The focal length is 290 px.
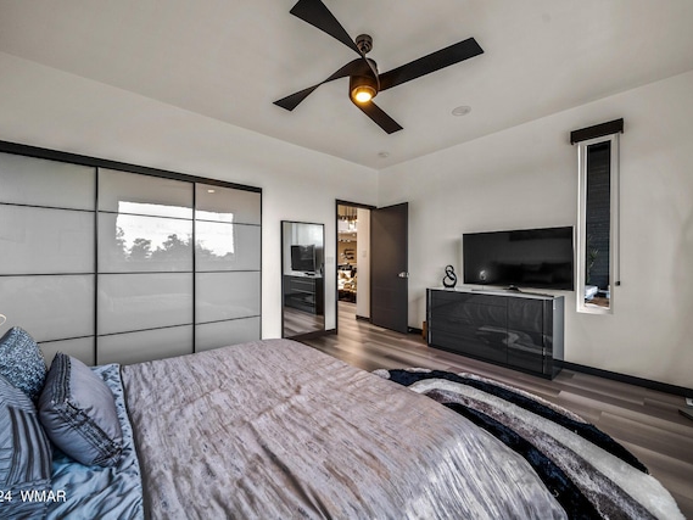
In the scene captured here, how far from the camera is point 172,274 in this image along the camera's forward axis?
318cm

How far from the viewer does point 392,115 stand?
129 inches

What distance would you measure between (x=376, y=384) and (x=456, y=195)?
3420 mm

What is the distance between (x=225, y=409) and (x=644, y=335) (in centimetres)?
370

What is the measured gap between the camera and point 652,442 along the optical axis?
1.85m

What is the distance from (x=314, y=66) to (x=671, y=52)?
9.57 feet

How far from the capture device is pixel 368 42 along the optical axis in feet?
6.83

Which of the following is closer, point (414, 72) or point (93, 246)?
point (414, 72)

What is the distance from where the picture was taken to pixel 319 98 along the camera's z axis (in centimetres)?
294

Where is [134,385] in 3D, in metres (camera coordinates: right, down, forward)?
(-1.13, 0.67, 1.59)

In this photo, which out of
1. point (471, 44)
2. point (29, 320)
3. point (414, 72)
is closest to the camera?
point (471, 44)

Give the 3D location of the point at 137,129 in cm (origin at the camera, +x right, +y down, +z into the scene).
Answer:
(-213, -133, 302)

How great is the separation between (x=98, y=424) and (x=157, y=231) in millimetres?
2484

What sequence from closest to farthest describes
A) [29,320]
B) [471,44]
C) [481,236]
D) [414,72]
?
[471,44]
[414,72]
[29,320]
[481,236]

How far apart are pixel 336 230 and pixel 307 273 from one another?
869 mm

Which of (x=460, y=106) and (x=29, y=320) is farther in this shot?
(x=460, y=106)

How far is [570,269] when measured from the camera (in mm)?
3031

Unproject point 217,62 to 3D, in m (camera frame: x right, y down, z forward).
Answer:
(-1.08, -1.68, 2.48)

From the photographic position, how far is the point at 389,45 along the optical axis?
7.20 feet

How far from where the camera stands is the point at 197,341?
334 centimetres

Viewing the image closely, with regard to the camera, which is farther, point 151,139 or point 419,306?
point 419,306

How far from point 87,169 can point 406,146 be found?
146 inches

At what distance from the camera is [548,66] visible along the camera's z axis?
2394 millimetres
